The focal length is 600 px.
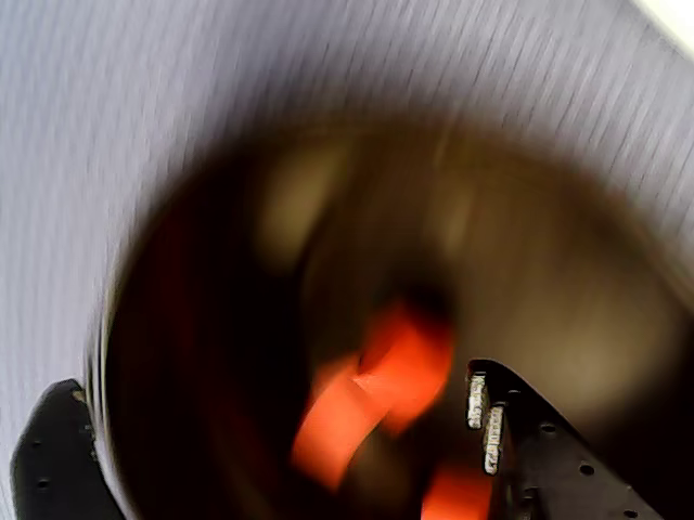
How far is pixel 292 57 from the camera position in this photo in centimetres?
17.9

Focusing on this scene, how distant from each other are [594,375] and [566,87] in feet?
0.317

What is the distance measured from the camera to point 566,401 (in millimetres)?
191

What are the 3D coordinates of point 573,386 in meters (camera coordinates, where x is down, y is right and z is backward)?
(0.044, 0.062, -0.191)

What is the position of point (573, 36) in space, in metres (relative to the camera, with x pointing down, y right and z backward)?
(-0.070, 0.058, -0.170)

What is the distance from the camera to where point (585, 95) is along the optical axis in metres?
0.175

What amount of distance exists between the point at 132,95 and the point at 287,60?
0.187ft

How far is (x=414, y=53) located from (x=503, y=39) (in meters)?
0.029

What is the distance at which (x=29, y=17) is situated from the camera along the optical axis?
6.52 inches

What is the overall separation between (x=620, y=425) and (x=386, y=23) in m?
0.157

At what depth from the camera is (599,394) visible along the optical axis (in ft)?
0.620

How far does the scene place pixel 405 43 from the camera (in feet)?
0.584

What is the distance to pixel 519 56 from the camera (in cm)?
17.6

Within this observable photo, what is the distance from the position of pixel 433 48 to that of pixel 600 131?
60 mm

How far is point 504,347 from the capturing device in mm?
194

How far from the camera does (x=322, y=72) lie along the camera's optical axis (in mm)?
179

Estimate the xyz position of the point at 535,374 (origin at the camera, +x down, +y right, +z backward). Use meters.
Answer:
(0.040, 0.049, -0.193)

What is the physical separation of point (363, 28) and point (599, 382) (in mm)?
141
